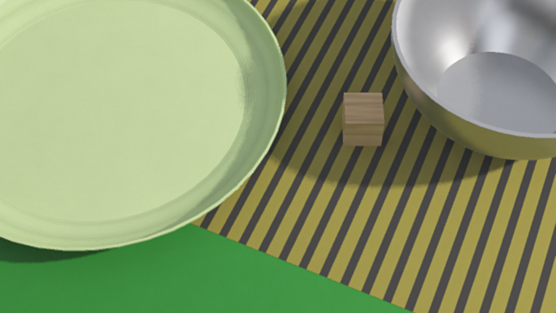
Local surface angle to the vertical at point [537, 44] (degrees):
44°
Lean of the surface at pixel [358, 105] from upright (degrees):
90°
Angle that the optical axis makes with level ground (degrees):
56°
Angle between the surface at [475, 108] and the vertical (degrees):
90°
